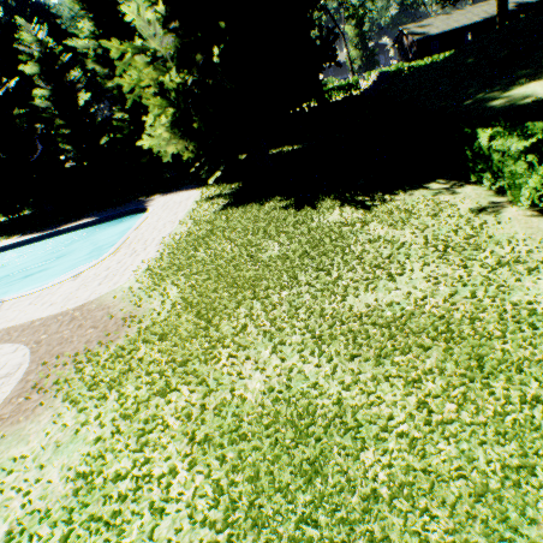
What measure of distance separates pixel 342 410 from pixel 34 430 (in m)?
5.79

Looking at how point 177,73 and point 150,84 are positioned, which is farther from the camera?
point 150,84

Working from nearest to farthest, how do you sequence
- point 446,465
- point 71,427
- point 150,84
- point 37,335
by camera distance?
1. point 446,465
2. point 71,427
3. point 37,335
4. point 150,84

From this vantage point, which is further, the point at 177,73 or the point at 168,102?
the point at 168,102

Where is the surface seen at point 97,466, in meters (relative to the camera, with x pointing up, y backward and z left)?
(-2.93, -6.23, 2.58)

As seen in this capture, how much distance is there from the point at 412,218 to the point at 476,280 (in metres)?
3.81

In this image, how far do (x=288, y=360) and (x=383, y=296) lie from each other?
7.87 ft

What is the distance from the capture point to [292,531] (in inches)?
172

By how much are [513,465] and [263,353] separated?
4363 mm

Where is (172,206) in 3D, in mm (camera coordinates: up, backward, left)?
(3582, -21307, 5270)

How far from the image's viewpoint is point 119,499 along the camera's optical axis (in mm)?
5606

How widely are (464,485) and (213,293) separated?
7281 millimetres

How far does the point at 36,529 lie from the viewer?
567cm

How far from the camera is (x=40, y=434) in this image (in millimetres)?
7479

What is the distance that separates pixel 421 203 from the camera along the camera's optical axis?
1125 cm

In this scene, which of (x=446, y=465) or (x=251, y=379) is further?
(x=251, y=379)

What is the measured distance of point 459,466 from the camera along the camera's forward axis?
4308 millimetres

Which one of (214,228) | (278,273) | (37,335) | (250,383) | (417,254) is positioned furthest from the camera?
(214,228)

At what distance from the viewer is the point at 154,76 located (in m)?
18.7

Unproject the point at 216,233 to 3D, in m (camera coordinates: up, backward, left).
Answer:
(1.43, -14.51, 1.97)

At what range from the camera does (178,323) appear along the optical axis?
9372mm

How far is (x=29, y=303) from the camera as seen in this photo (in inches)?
554

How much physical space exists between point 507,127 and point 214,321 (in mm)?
9425
